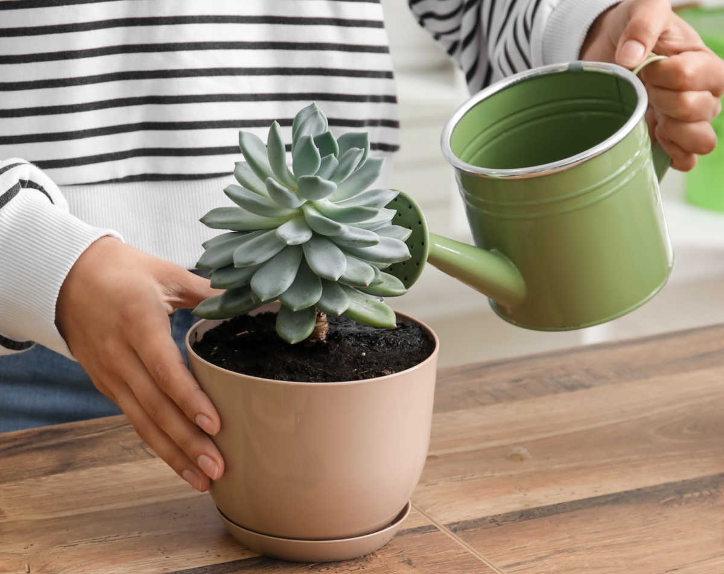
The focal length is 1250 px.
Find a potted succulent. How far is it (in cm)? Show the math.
Location: (312, 350)
Endpoints: (301, 111), (323, 556)
Apparent size = sqrt((323 - 301)^2 + (556 - 111)^2) = 446 px
Physical size ≈ 26.7 cm
Distance = focal length * physical size / apparent size = 1250 * 26.7 / 446 = 74.8 cm
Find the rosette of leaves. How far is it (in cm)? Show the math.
Location: (304, 231)
Endpoints: (291, 342), (321, 112)
Apparent size = sqrt((321 - 291)^2 + (342 - 112)^2) = 232 px
Physical size ≈ 13.6 cm
Distance = focal length * physical size / apparent size = 1250 * 13.6 / 232 = 73.3 cm
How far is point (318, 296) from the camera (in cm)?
71.9
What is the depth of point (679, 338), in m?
1.145
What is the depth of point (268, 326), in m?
0.801
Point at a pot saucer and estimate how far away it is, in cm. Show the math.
Location: (315, 545)
Endpoints: (234, 537), (393, 535)
Apparent size = sqrt((393 - 234)^2 + (537 - 535)^2) = 159 px
Physical size ≈ 10.1 cm
Distance = focal length * physical size / apparent size = 1250 * 10.1 / 159 = 79.4 cm
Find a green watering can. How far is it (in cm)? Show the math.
Location: (553, 199)
Endpoints: (525, 325), (583, 62)
Apparent size = sqrt((583 - 525)^2 + (325 - 62)^2) = 269 px
Physical size ≈ 18.5 cm
Distance = focal length * physical size / apparent size = 1250 * 18.5 / 269 = 86.0 cm
